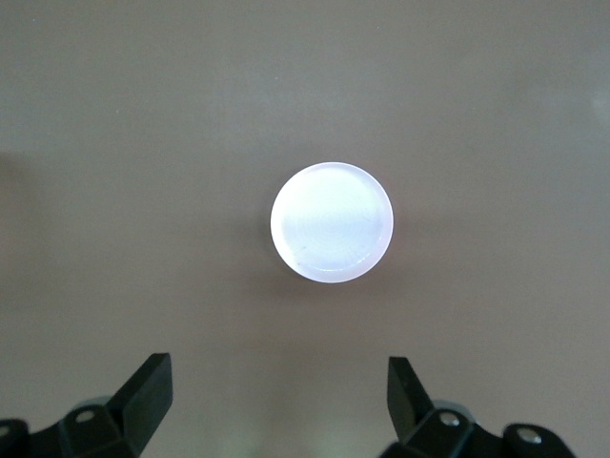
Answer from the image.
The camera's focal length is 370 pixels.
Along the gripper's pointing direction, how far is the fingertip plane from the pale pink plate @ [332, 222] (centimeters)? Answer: 40.9
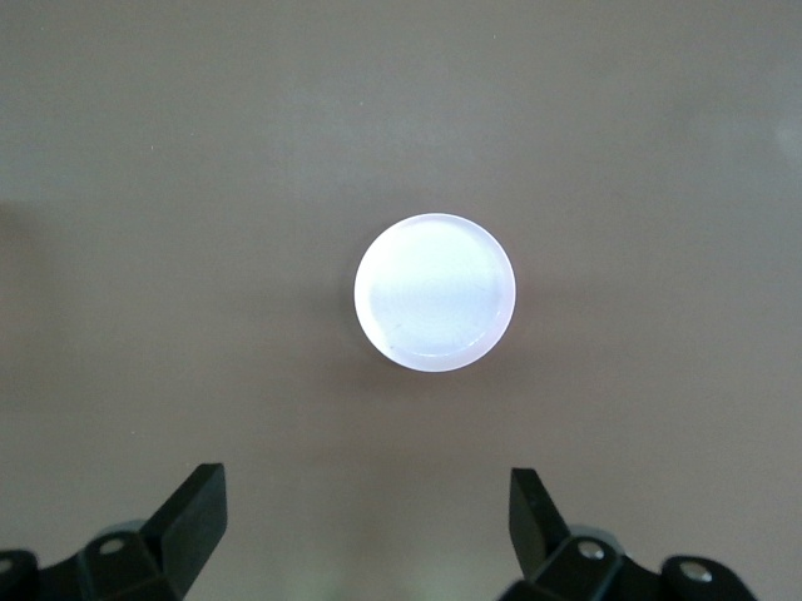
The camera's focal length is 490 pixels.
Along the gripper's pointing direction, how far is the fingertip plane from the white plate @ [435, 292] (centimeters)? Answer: 41.0
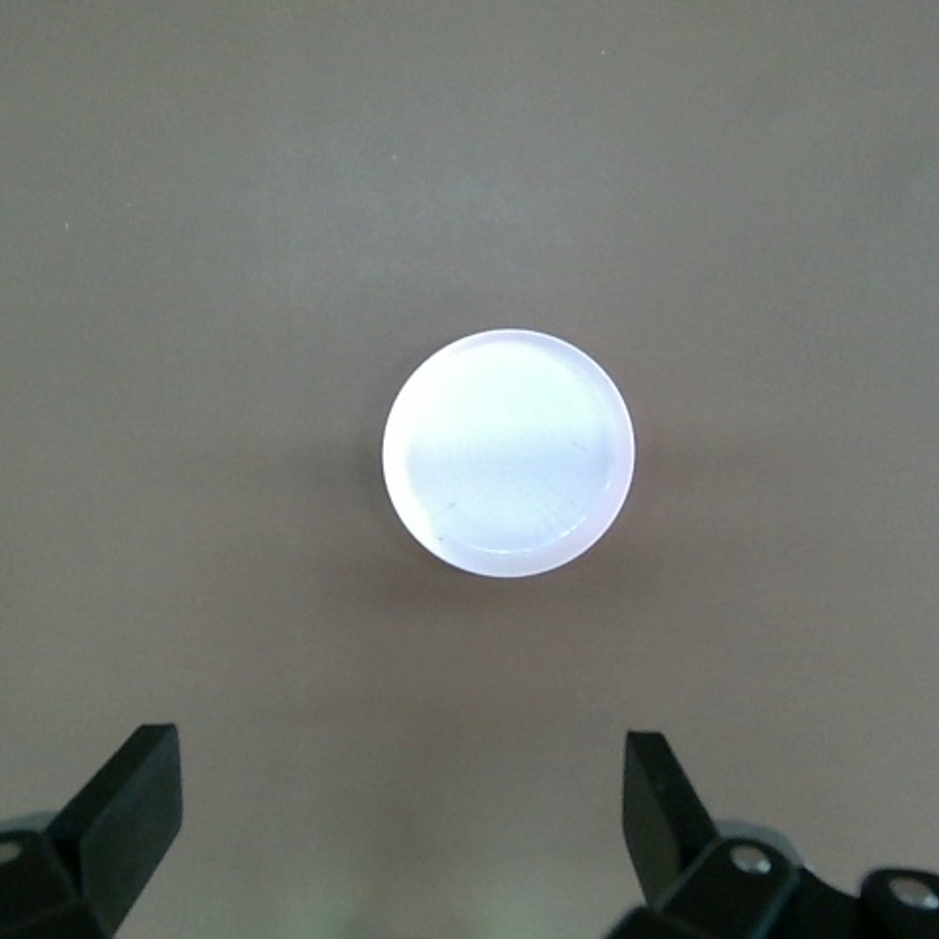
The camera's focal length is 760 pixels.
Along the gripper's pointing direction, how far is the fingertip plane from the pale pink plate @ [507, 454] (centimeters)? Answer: 40.9
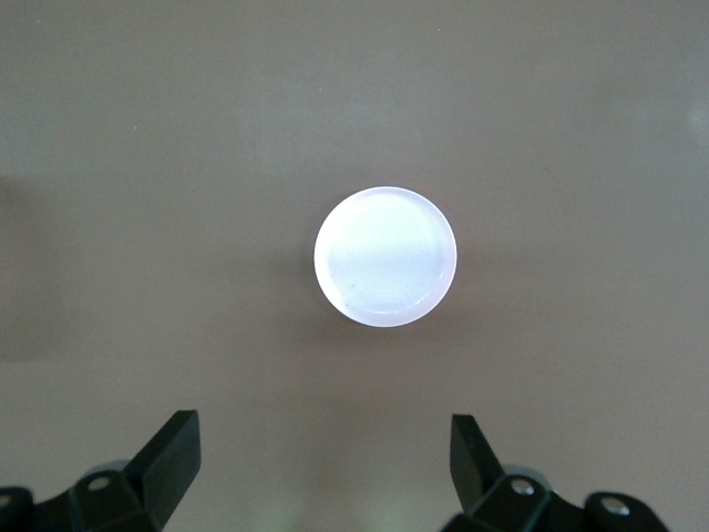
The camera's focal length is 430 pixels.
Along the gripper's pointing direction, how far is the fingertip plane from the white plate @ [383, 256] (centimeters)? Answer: 40.9
